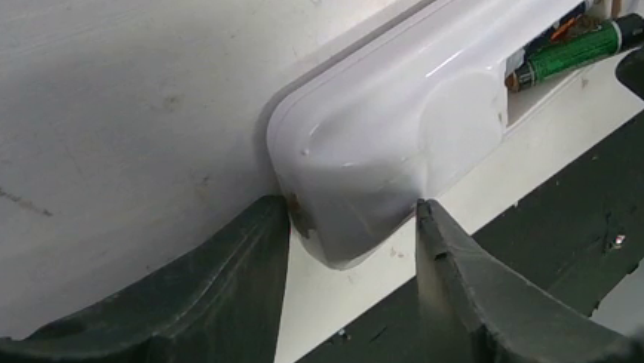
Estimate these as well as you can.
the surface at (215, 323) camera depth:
3.4 in
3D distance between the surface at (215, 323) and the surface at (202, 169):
2.1 in
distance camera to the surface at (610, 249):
12.9 in
